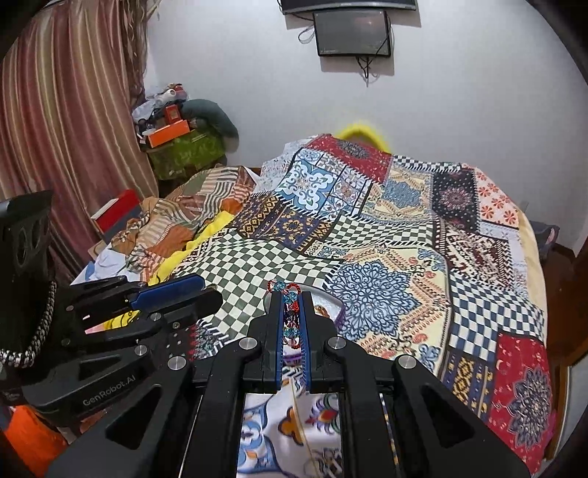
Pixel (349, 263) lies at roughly 335 millimeters from the camera.
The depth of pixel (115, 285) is 139 millimeters.
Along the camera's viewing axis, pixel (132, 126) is 1280 millimeters out.
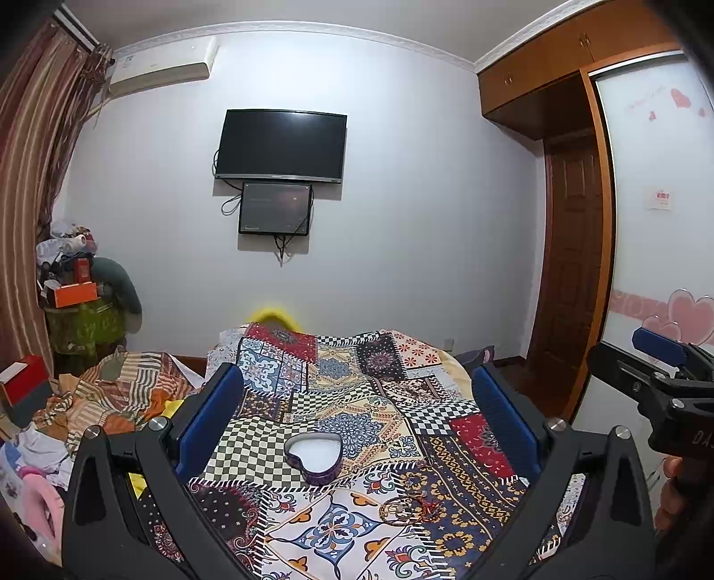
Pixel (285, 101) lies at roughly 1367 millimeters from the camera.
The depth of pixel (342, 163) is 1468 millimeters.
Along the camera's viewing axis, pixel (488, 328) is 1988 millimeters out.
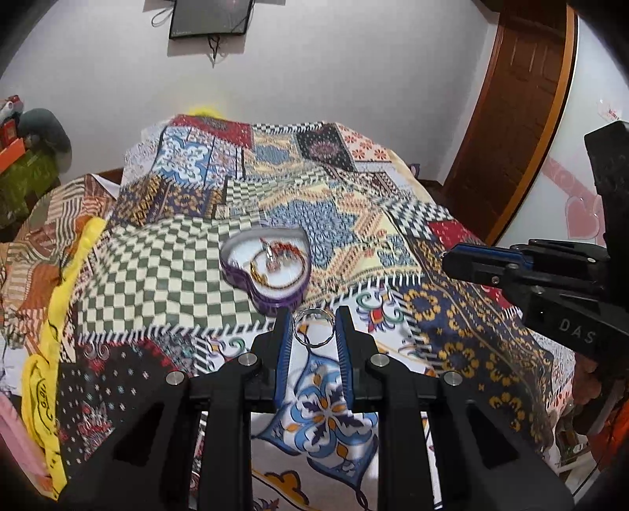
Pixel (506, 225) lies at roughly 1002 millimeters from the camera.
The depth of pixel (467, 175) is 1729 millimeters.
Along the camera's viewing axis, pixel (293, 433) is 140 millimeters out.
